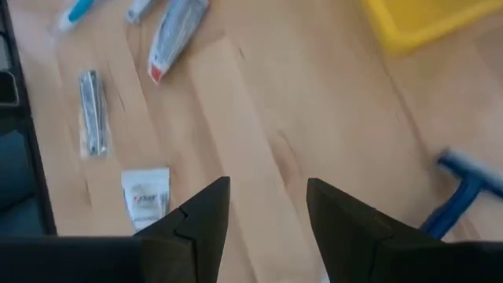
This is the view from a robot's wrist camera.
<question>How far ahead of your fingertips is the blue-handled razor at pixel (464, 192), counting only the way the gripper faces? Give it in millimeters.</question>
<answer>about 29 millimeters</answer>
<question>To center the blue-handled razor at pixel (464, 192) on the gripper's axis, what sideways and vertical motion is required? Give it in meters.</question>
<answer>right 0.11 meters, then down 0.02 meters</answer>
